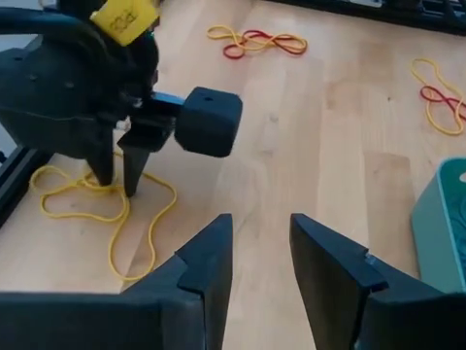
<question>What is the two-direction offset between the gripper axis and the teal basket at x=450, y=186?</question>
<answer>The sideways and vertical offset from the gripper's axis to the teal basket at x=450, y=186 is 17.6 centimeters right and 4.3 centimeters down.</answer>
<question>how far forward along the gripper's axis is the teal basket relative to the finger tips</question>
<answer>The approach-axis offset between the TCP and the teal basket is 15.5 centimeters.</answer>
